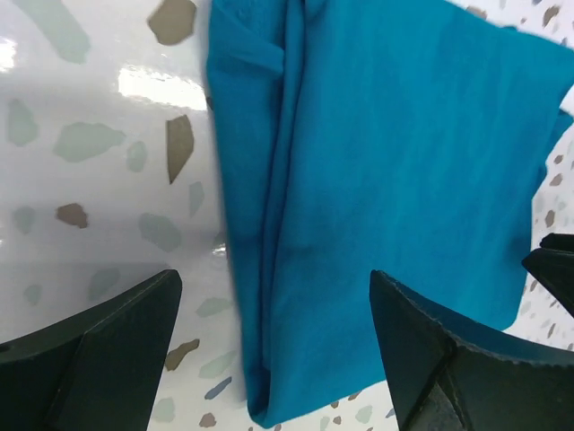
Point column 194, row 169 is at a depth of 144 mm.
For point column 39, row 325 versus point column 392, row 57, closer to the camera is point column 39, row 325.
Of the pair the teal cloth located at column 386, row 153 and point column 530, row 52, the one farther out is point column 530, row 52.
